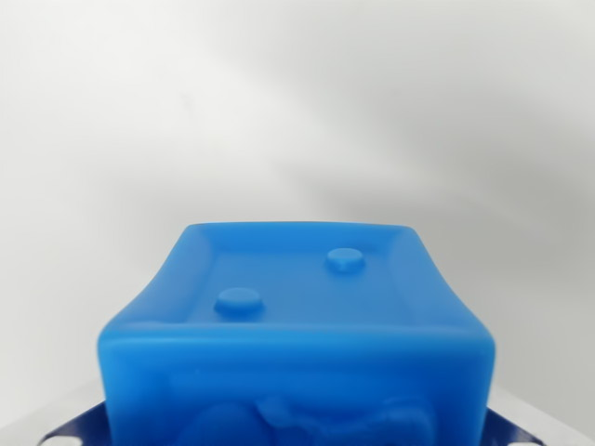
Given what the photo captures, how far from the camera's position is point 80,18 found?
181mm

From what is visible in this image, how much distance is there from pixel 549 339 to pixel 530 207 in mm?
64

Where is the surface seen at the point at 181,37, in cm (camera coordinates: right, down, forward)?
(-4.8, -7.2, 18.3)

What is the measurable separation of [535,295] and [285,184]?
0.121m

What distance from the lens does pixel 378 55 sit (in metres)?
0.185

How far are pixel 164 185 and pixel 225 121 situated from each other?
0.038 metres

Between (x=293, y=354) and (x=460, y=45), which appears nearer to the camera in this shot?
(x=293, y=354)

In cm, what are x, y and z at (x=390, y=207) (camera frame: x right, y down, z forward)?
(3.6, -0.7, 20.1)

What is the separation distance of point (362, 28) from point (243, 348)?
0.492ft

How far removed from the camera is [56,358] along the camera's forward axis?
221 mm

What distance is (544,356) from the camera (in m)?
0.220

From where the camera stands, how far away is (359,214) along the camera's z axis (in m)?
0.202

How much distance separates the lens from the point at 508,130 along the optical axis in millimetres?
192

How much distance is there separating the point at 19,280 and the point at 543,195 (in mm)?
230

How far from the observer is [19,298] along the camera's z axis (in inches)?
8.38

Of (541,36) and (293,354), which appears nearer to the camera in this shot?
(293,354)

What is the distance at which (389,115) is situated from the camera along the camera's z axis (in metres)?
0.191

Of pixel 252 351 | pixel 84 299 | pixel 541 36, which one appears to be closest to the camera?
pixel 252 351

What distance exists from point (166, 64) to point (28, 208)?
8.6 cm

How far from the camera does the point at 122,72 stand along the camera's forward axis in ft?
0.614

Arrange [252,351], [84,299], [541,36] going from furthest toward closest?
[84,299]
[541,36]
[252,351]

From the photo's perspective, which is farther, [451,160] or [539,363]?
[539,363]

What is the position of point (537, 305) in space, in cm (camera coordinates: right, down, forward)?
(10.4, 3.6, 21.3)
